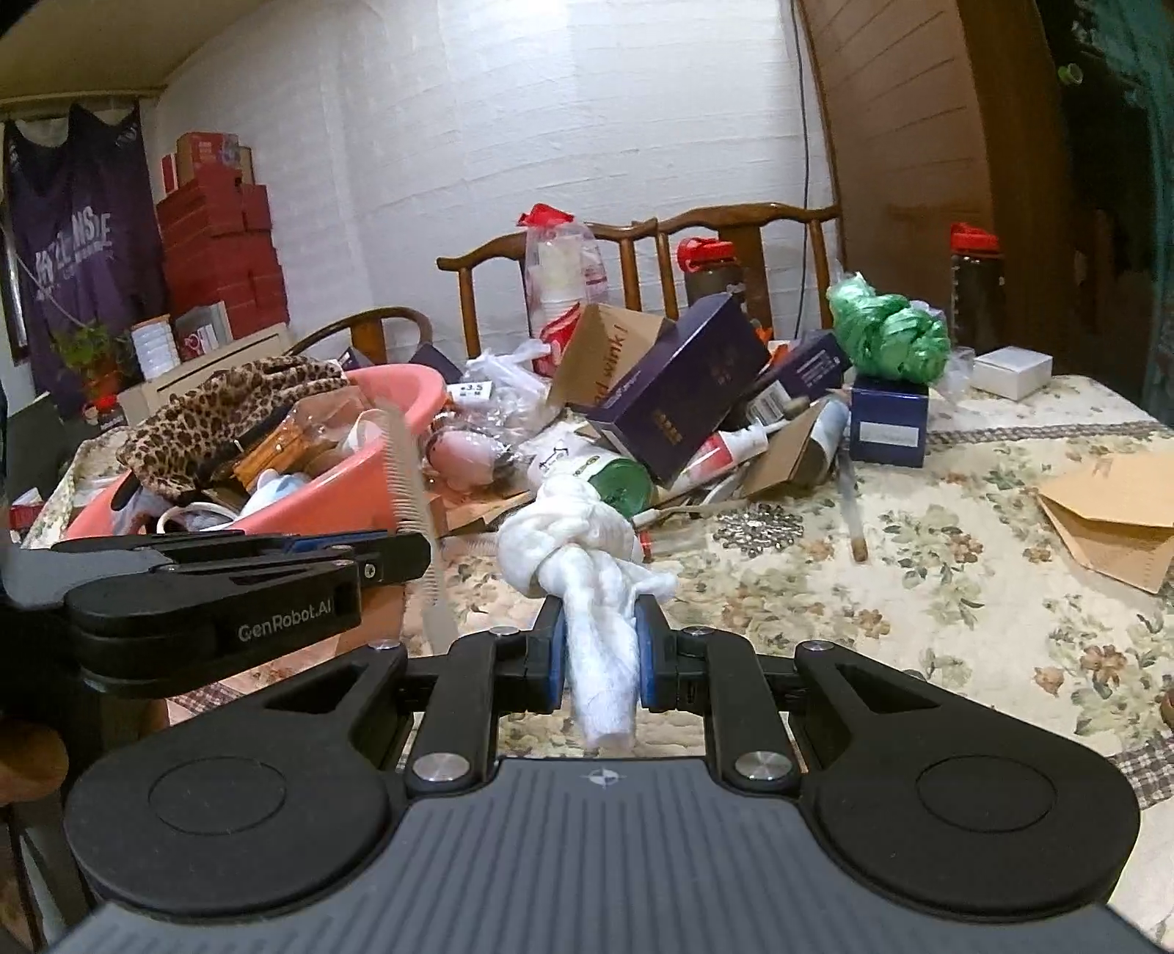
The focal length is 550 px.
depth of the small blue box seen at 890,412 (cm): 35
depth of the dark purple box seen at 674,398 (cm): 35
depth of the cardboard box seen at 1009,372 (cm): 43
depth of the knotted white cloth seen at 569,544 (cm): 14
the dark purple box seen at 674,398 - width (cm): 7
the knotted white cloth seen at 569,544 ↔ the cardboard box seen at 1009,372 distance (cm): 51
